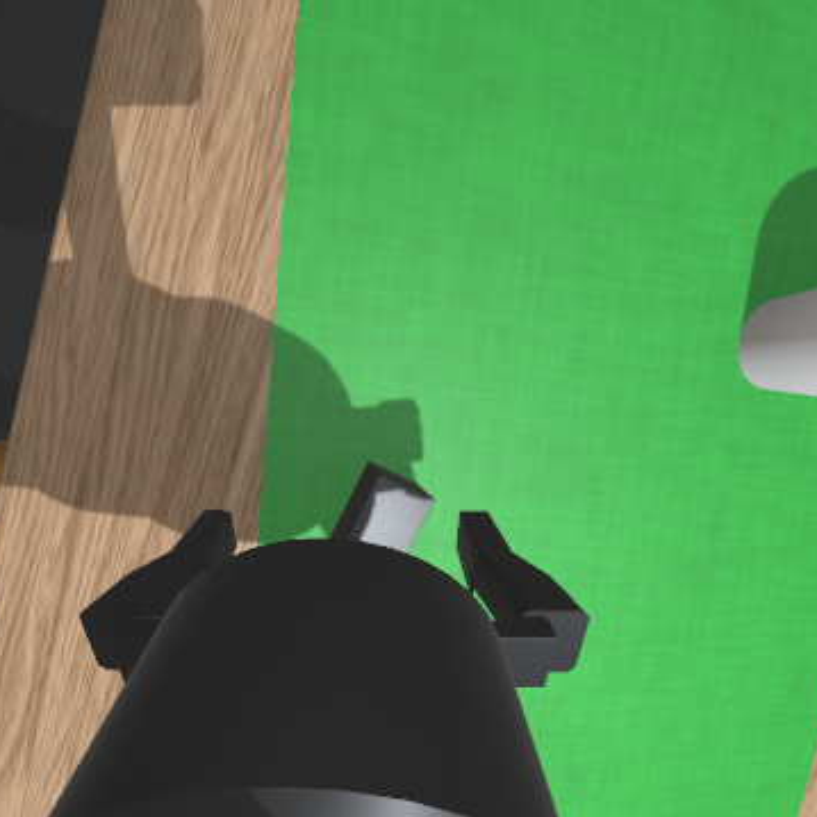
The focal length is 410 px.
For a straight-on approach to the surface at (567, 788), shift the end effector 12.9 centimeters to the right and 20.4 centimeters down.
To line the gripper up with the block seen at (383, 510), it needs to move 1.4 centimeters to the right.
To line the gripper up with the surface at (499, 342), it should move 7.1 centimeters to the right and 5.2 centimeters up.
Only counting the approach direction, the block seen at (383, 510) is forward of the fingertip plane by 2.2 centimeters.
